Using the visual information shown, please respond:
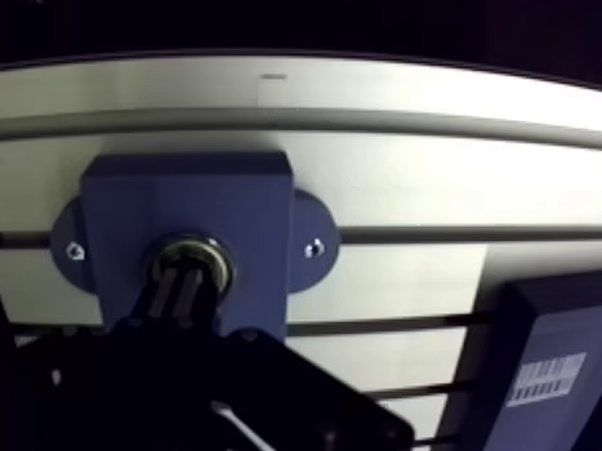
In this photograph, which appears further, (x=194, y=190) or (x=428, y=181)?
(x=428, y=181)

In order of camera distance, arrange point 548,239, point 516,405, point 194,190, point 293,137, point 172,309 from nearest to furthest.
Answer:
point 172,309, point 194,190, point 293,137, point 548,239, point 516,405

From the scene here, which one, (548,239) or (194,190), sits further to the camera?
(548,239)

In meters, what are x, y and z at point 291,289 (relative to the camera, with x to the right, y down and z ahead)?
(-0.004, 0.027, 0.207)

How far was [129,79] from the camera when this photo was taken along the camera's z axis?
0.556 ft

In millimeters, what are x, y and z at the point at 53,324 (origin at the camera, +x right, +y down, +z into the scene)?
(-123, 49, 220)

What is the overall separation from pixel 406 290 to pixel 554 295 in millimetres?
77

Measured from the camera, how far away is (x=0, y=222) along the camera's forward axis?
185 millimetres

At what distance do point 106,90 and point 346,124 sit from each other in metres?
0.094

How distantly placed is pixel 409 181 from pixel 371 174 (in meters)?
0.017

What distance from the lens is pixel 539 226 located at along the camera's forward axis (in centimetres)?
23.2

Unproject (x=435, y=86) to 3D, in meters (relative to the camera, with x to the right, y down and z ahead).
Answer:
(0.054, -0.055, 0.186)

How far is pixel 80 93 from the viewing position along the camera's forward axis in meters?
0.168

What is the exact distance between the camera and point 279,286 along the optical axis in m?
0.190

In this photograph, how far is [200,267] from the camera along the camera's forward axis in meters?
0.172

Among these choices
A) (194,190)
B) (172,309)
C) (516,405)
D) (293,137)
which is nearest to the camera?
(172,309)

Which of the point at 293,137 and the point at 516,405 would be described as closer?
the point at 293,137

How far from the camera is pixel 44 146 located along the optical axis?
175 millimetres

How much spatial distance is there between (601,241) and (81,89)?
0.858 feet

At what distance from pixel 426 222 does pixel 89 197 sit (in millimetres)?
139

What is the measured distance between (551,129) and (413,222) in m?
0.081

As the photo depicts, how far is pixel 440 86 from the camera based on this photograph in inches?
7.35

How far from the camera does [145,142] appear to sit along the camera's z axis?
18.2 cm
